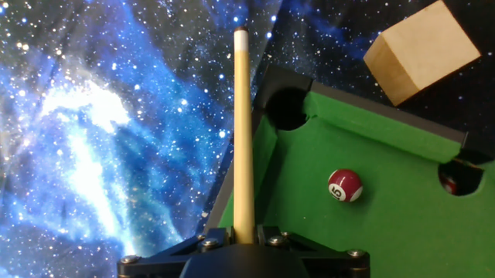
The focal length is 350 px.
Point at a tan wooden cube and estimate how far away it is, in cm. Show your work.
Location: (423, 49)
Opposite edges: (401, 21), (435, 80)
Size in pixels = sqrt((435 - 401)^2 + (80 - 21)^2) = 68 px
Actual size ≈ 5.5 cm
Distance from the camera = focal length * actual size / size in pixels = 350 * 5.5 / 68 = 28.3 cm
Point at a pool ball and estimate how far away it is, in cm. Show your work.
Location: (344, 181)
Opposite edges: (329, 185), (361, 185)
Size in pixels = 361 - 329 = 32 px
Actual size ≈ 2.3 cm
Distance from the camera = focal length * actual size / size in pixels = 350 * 2.3 / 32 = 25.2 cm
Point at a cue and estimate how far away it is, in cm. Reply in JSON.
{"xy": [243, 136], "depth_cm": 18.6}
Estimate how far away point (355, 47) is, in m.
0.345
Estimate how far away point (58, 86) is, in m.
0.360
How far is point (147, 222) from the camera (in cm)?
33.4
